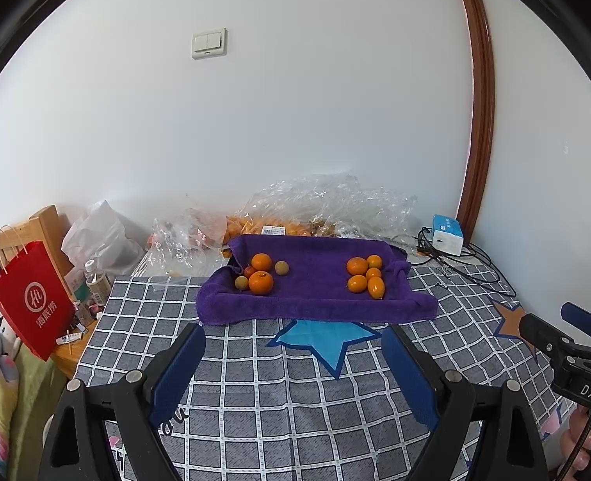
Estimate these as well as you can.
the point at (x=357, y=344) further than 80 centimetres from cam No
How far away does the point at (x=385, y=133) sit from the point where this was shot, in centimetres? Approximately 57.9 centimetres
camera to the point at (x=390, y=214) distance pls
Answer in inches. Approximately 23.5 inches
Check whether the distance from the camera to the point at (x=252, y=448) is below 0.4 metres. Yes
